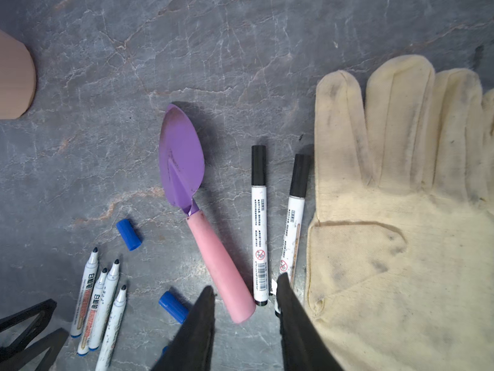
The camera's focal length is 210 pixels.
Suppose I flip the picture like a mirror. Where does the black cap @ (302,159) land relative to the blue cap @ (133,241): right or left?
left

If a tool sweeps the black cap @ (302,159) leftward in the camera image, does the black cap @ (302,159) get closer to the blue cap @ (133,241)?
yes

